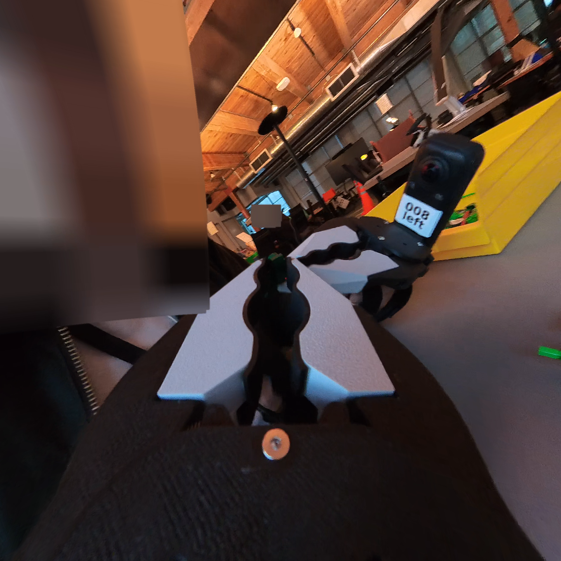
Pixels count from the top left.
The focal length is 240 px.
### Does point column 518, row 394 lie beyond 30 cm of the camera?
No

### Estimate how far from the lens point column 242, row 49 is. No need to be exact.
280 cm

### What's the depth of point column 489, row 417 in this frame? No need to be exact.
15 cm

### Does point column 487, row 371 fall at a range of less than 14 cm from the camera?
No

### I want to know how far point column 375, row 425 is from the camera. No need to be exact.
6 cm

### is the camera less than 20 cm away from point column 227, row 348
Yes

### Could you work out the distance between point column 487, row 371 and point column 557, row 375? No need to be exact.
4 cm

